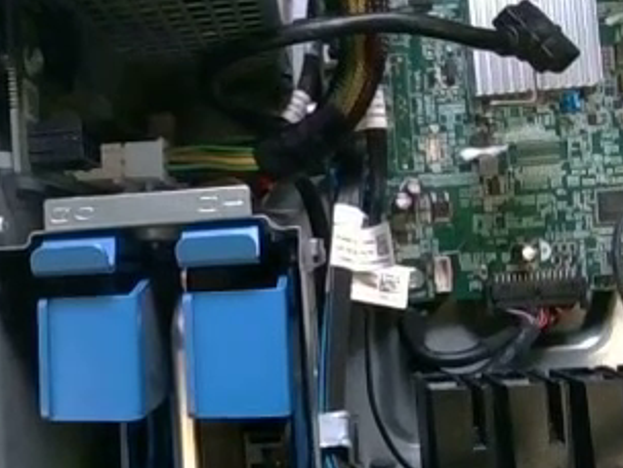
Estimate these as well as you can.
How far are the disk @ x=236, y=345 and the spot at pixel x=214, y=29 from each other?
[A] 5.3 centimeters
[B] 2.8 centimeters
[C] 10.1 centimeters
[C]

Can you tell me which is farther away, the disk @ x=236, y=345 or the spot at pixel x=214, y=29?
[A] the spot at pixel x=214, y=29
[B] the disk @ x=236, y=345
[A]

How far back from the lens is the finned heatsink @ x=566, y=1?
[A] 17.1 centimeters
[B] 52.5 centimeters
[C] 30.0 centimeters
[C]

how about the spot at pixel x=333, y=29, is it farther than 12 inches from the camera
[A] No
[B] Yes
[A]

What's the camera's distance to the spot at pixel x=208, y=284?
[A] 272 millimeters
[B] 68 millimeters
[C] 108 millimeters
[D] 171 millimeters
[D]

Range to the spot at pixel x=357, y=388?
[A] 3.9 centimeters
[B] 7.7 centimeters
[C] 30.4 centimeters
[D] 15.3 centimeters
[C]

